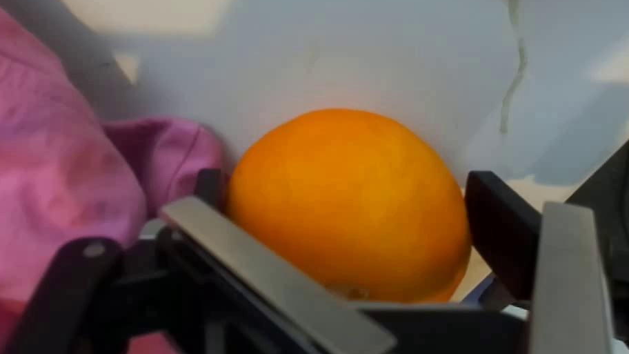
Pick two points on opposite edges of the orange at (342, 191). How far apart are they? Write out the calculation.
Real span ≈ 7.0 cm
Opposite edges: (263, 135), (463, 277)
Span in pixels = sqrt((463 - 263)^2 + (277 - 135)^2) = 245 px
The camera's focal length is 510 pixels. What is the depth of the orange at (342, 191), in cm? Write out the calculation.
Distance = focal length * real span / span in pixels = 510 * 7.0 / 245 = 14.6 cm
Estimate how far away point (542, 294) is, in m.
0.091
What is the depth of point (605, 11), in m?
0.134
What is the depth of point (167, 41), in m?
0.157
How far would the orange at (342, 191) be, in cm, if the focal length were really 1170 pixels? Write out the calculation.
Distance = focal length * real span / span in pixels = 1170 * 7.0 / 245 = 33.4 cm
